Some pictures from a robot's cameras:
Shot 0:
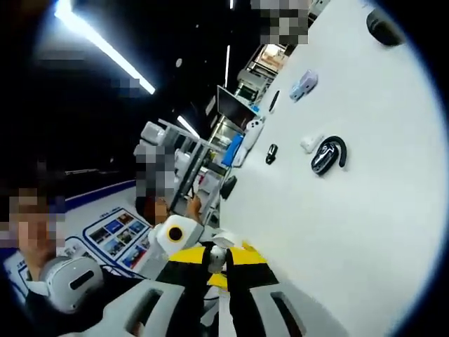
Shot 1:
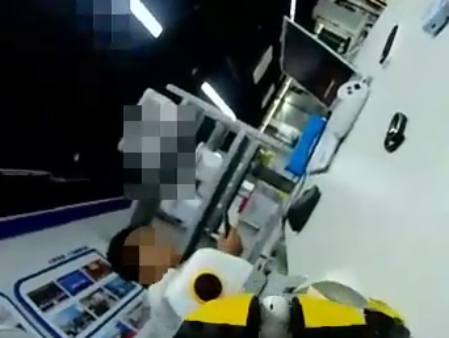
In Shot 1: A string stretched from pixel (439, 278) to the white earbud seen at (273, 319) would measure 8.3cm.
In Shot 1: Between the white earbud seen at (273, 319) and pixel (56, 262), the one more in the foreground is the white earbud seen at (273, 319).
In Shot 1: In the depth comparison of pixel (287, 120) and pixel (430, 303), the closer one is pixel (430, 303).
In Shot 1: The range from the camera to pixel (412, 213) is 15.3cm.
